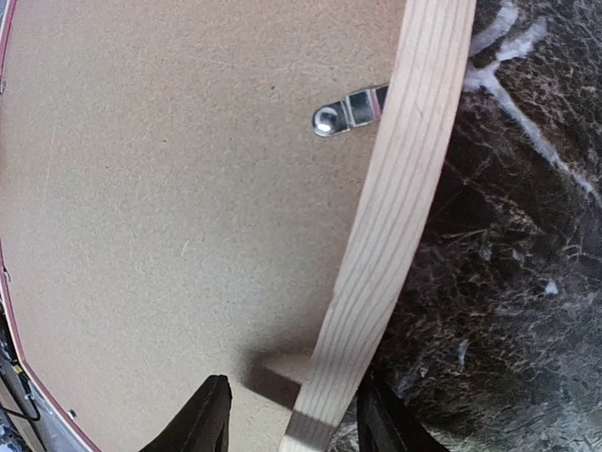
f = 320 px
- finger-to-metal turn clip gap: 0.08 meters
